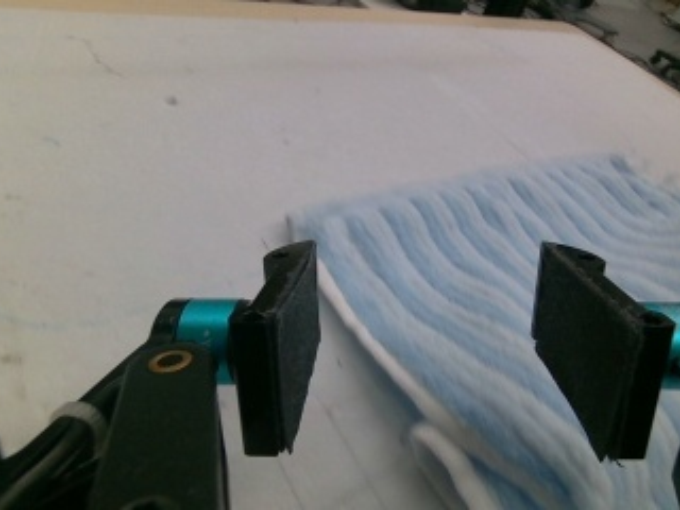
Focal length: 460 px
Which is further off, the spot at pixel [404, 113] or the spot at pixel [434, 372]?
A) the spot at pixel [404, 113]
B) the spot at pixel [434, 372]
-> A
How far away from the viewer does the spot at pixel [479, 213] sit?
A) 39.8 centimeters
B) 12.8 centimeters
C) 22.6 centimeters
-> C
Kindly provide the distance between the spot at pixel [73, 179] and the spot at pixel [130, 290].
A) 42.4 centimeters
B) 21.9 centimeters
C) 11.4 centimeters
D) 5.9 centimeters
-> D
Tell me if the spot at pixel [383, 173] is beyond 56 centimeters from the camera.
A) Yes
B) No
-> B
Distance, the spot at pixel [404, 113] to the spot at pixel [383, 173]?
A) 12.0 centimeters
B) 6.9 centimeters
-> B
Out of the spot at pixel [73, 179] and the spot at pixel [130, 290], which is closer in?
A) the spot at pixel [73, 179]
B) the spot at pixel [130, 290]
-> B
